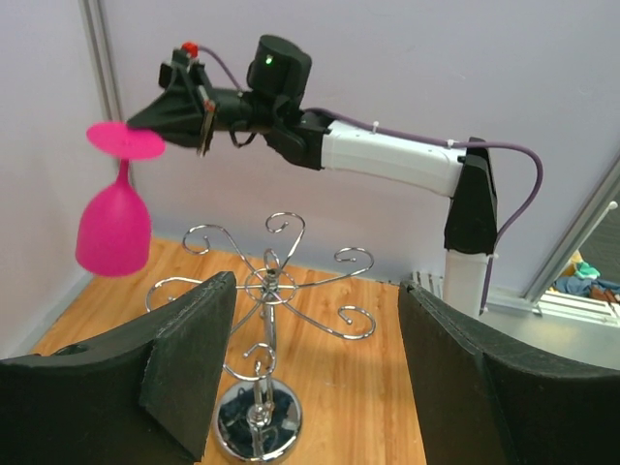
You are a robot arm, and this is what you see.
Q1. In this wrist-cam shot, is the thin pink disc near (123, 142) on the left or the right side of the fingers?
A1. left

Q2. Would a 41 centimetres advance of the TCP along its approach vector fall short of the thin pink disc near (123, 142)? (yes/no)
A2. no

